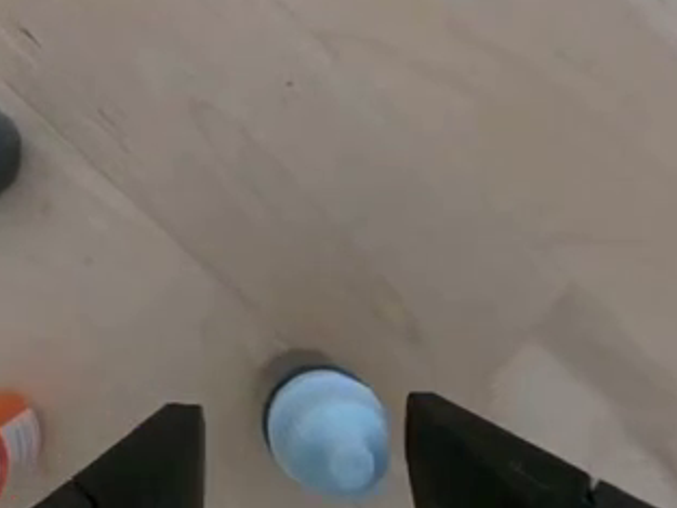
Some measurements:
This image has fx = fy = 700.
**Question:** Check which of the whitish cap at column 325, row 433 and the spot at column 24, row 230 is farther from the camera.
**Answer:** The spot at column 24, row 230.

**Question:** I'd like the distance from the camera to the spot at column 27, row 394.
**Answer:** 12.2 cm.

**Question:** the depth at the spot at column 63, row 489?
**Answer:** 6.6 cm.

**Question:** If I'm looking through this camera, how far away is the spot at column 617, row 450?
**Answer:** 13.6 cm.

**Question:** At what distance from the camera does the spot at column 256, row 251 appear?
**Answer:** 13.0 cm.

